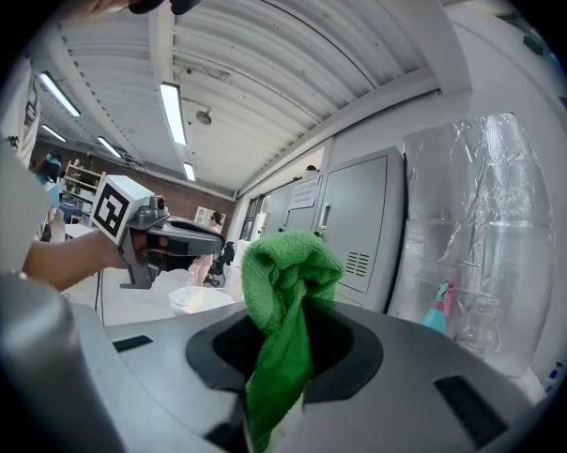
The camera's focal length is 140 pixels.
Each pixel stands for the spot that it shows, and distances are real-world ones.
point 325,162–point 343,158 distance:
9.3 inches
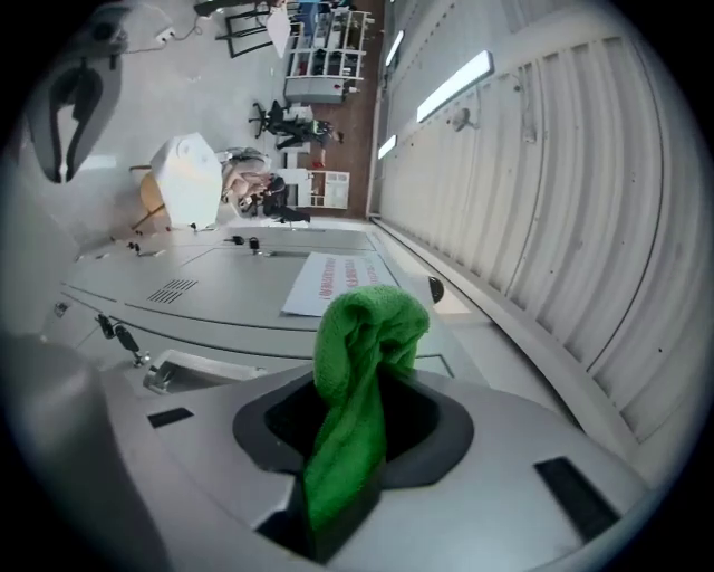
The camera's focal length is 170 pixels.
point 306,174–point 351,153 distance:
56.9 inches
